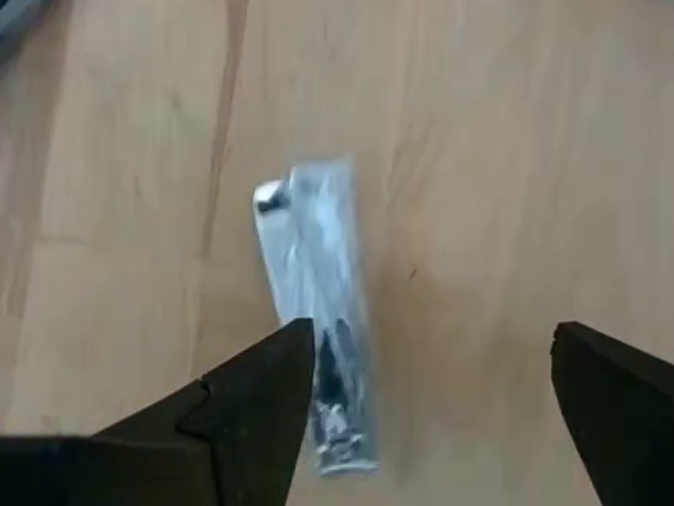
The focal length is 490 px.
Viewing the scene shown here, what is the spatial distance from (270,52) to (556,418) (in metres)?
0.126

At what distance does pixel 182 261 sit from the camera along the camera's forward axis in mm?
136

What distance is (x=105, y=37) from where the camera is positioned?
140 millimetres

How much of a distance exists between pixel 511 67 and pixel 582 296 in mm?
66

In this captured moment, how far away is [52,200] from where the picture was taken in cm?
13.9

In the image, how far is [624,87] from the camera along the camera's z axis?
127 mm

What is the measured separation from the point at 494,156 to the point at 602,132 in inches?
1.21

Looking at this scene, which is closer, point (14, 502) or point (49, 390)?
point (14, 502)

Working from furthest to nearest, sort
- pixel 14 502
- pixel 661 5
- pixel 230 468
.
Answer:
pixel 661 5
pixel 230 468
pixel 14 502

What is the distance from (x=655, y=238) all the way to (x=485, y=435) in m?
0.071

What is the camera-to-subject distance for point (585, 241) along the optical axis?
12.7 centimetres

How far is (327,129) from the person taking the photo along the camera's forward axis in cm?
13.4

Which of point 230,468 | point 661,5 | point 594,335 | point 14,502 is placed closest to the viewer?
point 14,502

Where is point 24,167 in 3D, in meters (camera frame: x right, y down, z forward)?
(-0.084, -0.023, 0.140)

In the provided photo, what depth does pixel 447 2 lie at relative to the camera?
13.2 cm

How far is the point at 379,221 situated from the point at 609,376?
70 millimetres

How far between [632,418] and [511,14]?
109mm

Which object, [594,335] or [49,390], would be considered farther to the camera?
[49,390]

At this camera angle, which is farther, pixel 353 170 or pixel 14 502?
pixel 353 170

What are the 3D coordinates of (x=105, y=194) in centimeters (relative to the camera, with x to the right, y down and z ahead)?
(-6.2, -1.6, 13.8)

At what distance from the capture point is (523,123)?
12.9cm

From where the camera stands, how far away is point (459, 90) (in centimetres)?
13.1

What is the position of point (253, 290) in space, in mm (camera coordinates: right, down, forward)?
(-22, 10, 134)
